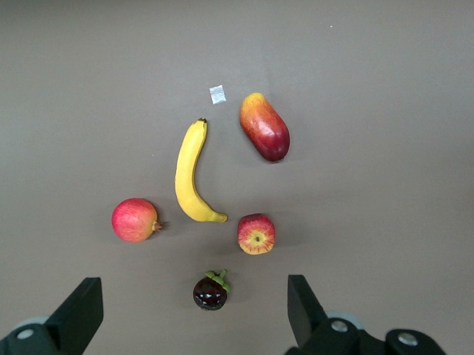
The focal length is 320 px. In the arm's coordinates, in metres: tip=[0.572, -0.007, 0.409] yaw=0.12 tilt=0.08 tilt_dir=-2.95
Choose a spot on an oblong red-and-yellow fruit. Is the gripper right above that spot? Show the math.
Oblong red-and-yellow fruit: at (264, 126)
Where the gripper would land: (230, 177)
Error right in the picture ≈ 0.059 m
Error up in the picture ≈ 0.090 m
Picture right, in the arm's axes = (cos(yaw), sin(yaw)) = (cos(0.12), sin(0.12)) = (0.993, 0.120)
Picture up, in the arm's axes = (-sin(yaw), cos(yaw)) = (-0.120, 0.993)
Move = error right * picture right + error up * picture up = 0.059 * (0.993, 0.120) + 0.090 * (-0.120, 0.993) = (0.048, 0.096) m
New position = tip + move = (0.572, -0.007) + (0.048, 0.096) = (0.620, 0.089) m
Distance to move = sqrt(0.048^2 + 0.096^2) = 0.107 m
Lined up (within 0.02 m)? 0.107 >= 0.02, so no
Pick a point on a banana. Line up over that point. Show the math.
Banana: at (191, 202)
Where the gripper would land: (230, 177)
Error right in the picture ≈ -0.067 m
Error up in the picture ≈ -0.039 m
Picture right, in the arm's axes = (cos(yaw), sin(yaw)) = (cos(0.12), sin(0.12)) = (0.993, 0.120)
Picture up, in the arm's axes = (-sin(yaw), cos(yaw)) = (-0.120, 0.993)
Move = error right * picture right + error up * picture up = -0.067 * (0.993, 0.120) + (-0.039) * (-0.120, 0.993) = (-0.062, -0.047) m
New position = tip + move = (0.572, -0.007) + (-0.062, -0.047) = (0.510, -0.054) m
Distance to move = sqrt((-0.062)^2 + (-0.047)^2) = 0.078 m
Lined up already (within 0.02 m)? 0.078 >= 0.02, so no
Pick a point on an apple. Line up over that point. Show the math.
Apple: at (256, 229)
Where the gripper would land: (230, 177)
Error right in the picture ≈ 0.045 m
Error up in the picture ≈ -0.080 m
Picture right, in the arm's axes = (cos(yaw), sin(yaw)) = (cos(0.12), sin(0.12)) = (0.993, 0.120)
Picture up, in the arm's axes = (-sin(yaw), cos(yaw)) = (-0.120, 0.993)
Move = error right * picture right + error up * picture up = 0.045 * (0.993, 0.120) + (-0.080) * (-0.120, 0.993) = (0.054, -0.074) m
New position = tip + move = (0.572, -0.007) + (0.054, -0.074) = (0.626, -0.081) m
Distance to move = sqrt(0.054^2 + (-0.074)^2) = 0.092 m
Lined up already (within 0.02 m)? 0.092 >= 0.02, so no
